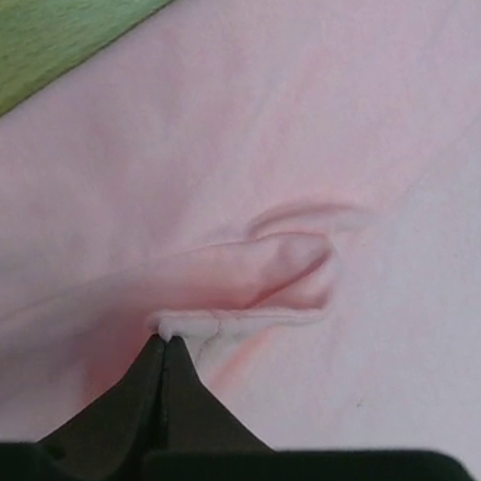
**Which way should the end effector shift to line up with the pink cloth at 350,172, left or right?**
Right

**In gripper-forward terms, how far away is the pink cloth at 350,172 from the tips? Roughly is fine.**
7 centimeters

